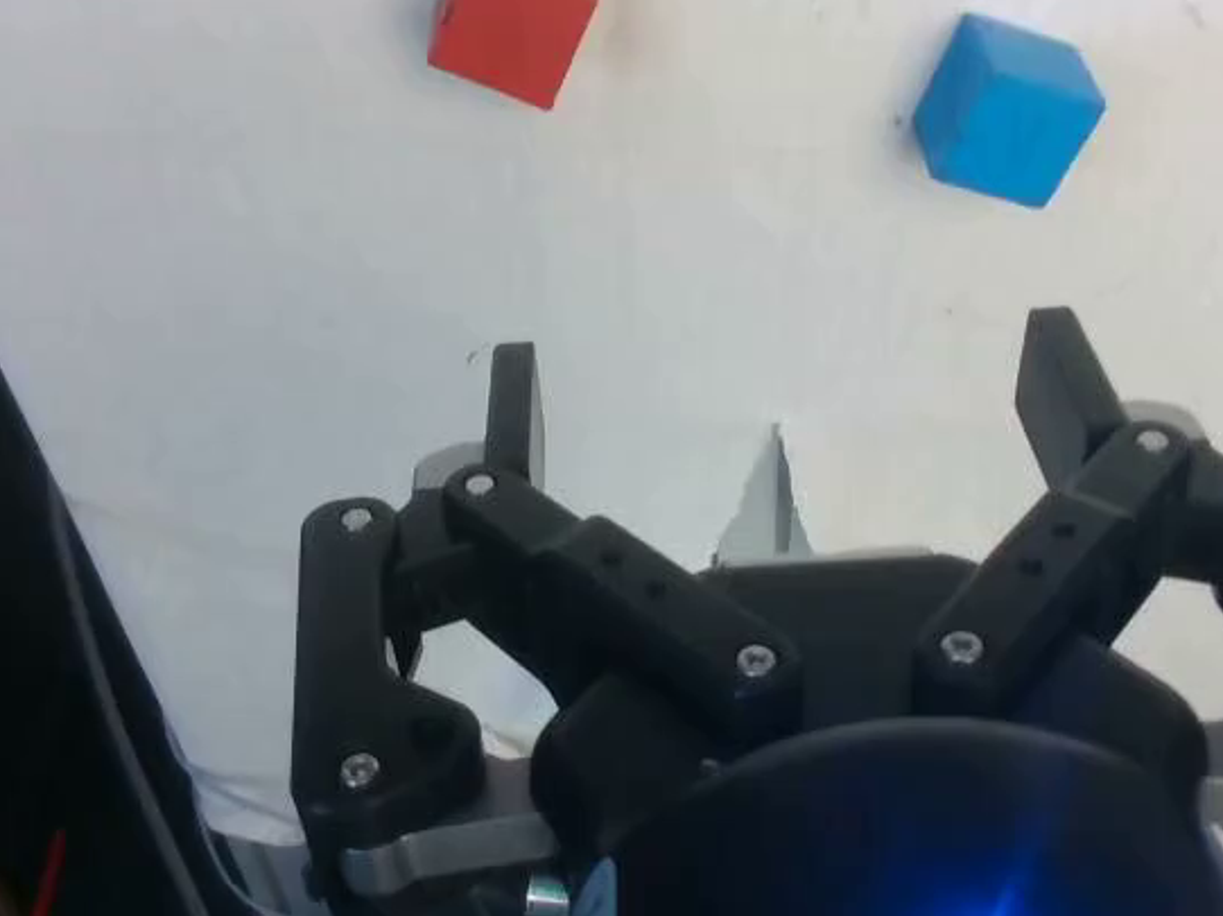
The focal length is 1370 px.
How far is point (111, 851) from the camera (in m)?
1.191
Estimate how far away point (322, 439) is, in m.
0.702
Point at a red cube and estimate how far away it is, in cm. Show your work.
Position in the image: (516, 30)
Endpoints: (434, 18), (580, 47)
Size in pixels = √((580 − 434)² + (47 − 18)²) = 149 px
Physical size ≈ 5.3 cm
Distance = focal length × physical size / size in pixels = 1370 × 5.3 / 149 = 48.7 cm
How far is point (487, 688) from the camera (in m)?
0.849
